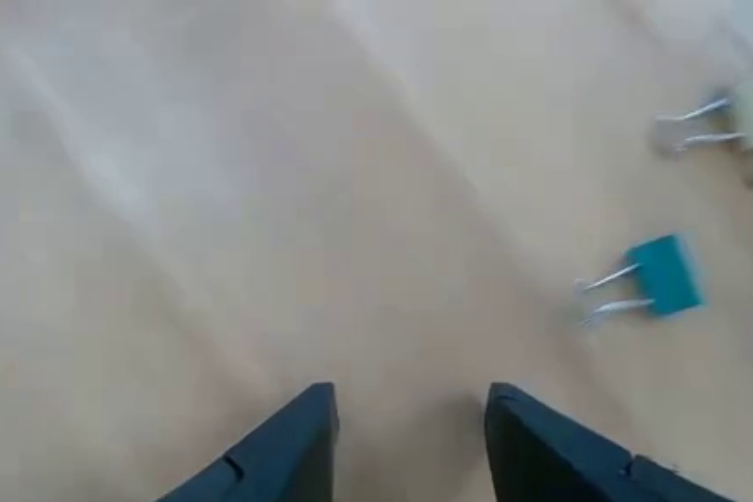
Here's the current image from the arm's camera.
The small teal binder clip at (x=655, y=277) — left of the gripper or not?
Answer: Nope
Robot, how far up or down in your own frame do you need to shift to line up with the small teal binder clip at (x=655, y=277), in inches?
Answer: Up by 1.0 inches
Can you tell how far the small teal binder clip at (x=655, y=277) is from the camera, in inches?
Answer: 4.2 inches
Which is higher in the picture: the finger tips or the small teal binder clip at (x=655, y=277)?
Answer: The small teal binder clip at (x=655, y=277)
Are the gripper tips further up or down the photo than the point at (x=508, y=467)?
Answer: Up
